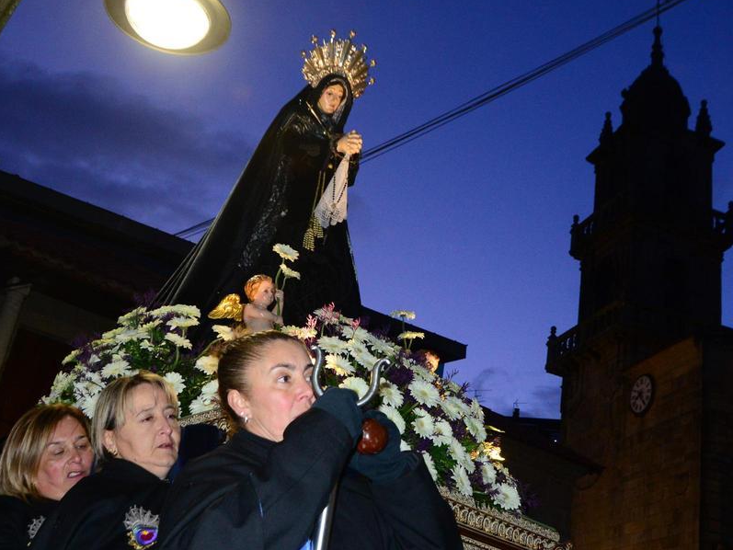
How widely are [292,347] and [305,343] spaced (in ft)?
3.55

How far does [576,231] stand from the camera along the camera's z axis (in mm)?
36060

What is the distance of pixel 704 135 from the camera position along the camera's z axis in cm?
3573

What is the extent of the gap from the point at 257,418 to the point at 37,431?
131cm

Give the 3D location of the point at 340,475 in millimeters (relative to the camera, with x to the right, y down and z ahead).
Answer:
(-66, 524, 2300)

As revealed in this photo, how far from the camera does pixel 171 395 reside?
3314mm

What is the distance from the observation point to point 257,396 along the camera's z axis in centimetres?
271

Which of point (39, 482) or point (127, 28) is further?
point (127, 28)

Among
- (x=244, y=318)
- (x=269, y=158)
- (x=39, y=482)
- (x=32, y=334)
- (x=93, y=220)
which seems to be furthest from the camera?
(x=93, y=220)

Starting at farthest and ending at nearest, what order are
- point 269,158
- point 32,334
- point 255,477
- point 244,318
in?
point 32,334 → point 269,158 → point 244,318 → point 255,477

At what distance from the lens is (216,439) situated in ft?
11.4

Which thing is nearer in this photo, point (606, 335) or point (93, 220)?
point (93, 220)

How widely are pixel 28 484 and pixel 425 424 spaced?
1550 mm

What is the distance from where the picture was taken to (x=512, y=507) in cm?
362

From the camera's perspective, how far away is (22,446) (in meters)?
3.54

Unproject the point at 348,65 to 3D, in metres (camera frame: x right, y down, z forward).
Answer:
(-0.12, -1.45, 6.20)

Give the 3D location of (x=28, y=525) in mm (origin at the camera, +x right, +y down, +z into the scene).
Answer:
(-1187, 883, 3179)

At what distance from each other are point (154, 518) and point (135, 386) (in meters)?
0.73

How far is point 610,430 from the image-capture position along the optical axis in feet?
95.7

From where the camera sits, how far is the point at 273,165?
5.76 meters

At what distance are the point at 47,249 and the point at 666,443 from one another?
19966 mm

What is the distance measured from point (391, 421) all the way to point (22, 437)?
6.06 ft

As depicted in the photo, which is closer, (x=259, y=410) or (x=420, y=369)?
(x=259, y=410)
